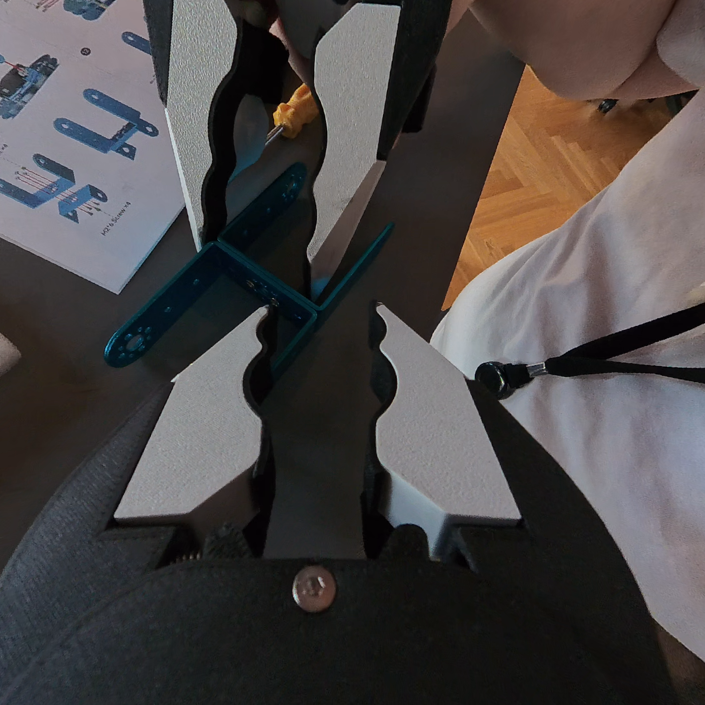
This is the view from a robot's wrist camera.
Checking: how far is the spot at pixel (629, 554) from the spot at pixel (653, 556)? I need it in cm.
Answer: 1.1
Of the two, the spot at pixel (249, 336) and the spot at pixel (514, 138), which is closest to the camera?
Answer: spot at pixel (249, 336)
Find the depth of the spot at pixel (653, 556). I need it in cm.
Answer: 19.1
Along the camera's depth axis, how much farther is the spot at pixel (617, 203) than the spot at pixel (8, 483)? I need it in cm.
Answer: 11.6
